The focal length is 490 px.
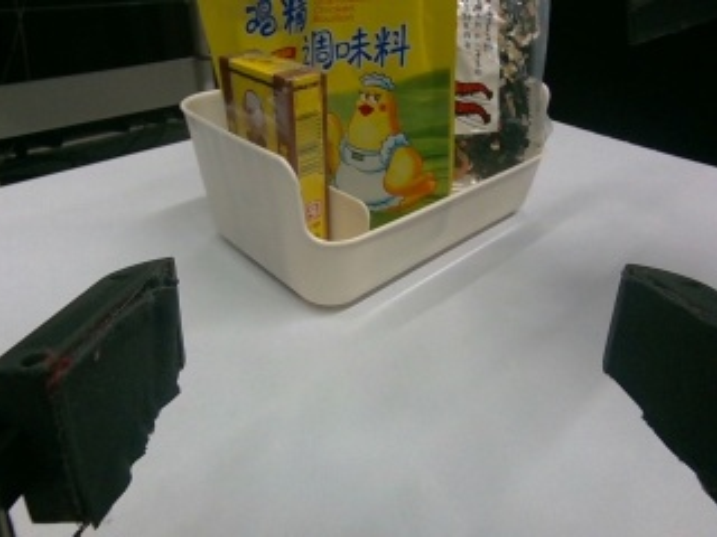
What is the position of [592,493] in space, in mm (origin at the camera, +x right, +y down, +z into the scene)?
(94, 91, 196)

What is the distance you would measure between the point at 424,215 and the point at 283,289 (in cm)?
9.4

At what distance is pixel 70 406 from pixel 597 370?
250mm

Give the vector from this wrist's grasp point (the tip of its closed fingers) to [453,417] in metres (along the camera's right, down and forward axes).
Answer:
(0.036, 0.060, 0.109)

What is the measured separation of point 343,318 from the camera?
10.77 inches

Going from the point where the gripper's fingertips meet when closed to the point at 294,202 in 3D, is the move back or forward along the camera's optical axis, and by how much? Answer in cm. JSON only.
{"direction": "forward", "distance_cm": 11.9}

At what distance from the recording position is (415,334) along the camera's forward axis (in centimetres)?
26.6

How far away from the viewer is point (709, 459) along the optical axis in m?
0.070

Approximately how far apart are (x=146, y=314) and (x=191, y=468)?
0.467 ft

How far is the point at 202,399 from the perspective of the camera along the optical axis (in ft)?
0.734

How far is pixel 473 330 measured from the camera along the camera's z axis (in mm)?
272

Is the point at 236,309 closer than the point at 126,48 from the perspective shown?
Yes

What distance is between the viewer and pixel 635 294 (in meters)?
0.079

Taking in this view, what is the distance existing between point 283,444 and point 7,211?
0.297 m

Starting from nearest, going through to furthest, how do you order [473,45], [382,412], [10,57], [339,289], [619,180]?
[382,412] < [339,289] < [473,45] < [619,180] < [10,57]

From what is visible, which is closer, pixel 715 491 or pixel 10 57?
pixel 715 491

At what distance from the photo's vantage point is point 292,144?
9.37 inches

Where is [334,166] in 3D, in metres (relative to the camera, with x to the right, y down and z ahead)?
(-0.014, -0.060, 0.286)

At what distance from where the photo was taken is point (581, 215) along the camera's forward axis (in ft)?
1.267

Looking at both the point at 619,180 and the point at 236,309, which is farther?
the point at 619,180

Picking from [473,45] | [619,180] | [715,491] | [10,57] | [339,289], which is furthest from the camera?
[10,57]

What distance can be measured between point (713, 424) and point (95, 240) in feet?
1.144

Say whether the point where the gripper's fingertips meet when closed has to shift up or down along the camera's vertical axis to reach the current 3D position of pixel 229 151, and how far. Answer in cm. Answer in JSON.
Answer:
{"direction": "up", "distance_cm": 7.0}

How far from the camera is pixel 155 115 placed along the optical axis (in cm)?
216.5

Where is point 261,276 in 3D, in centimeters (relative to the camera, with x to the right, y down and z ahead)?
(-6.1, 0.5, 30.2)

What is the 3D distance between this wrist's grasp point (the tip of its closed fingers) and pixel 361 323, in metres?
0.160

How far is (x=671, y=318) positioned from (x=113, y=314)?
84 millimetres
